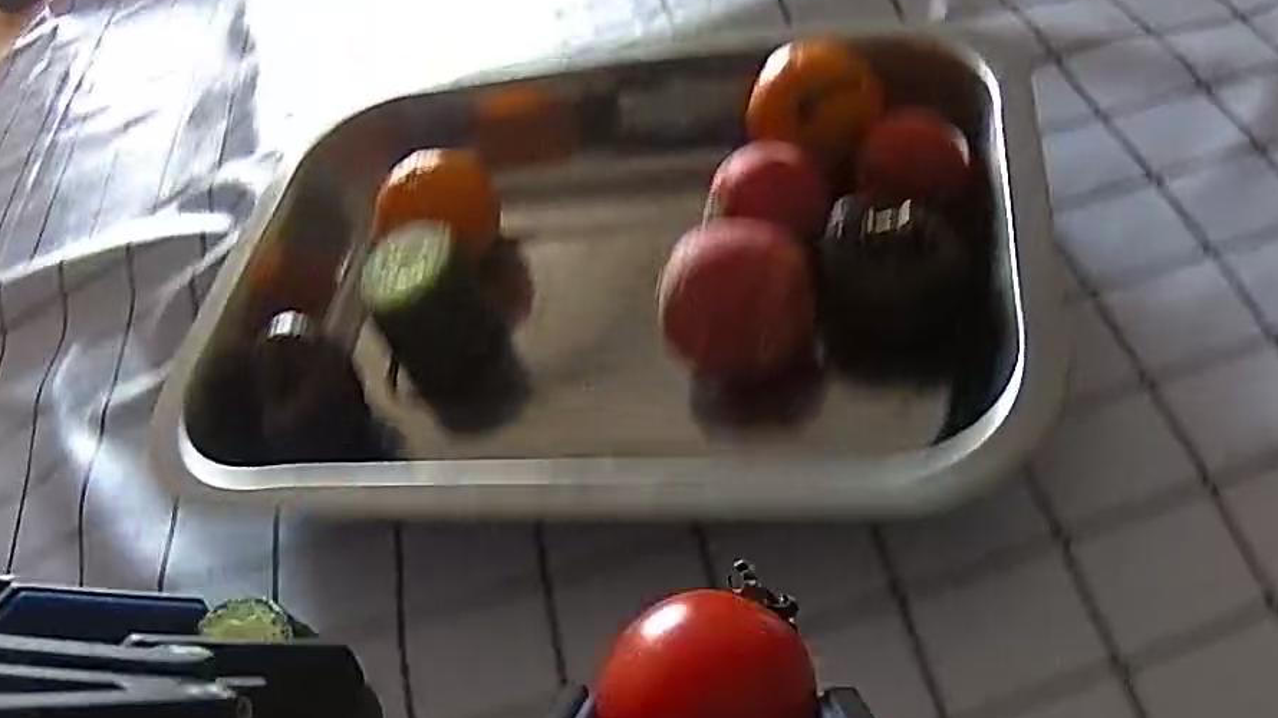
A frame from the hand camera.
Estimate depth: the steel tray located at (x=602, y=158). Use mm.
347 mm
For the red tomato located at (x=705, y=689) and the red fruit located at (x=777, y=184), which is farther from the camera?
the red fruit
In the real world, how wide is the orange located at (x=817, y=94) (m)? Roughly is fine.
0.04 m
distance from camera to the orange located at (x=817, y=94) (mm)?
300 mm
